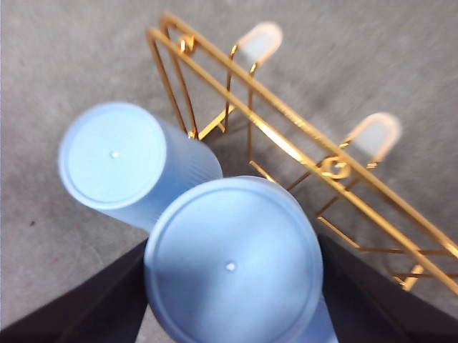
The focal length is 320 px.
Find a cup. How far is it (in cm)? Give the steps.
Position in the image: (127, 162)
Edge pixels: (109, 215), (163, 121)
Span in the image = √((163 - 109)² + (215 - 121)²) = 108 px
True span ≈ 5.5 cm
Distance = focal length · true span / span in the image = 320 · 5.5 / 108 = 16.3 cm
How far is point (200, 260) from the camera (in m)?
0.106
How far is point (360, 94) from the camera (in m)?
0.329
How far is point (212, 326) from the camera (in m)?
0.101
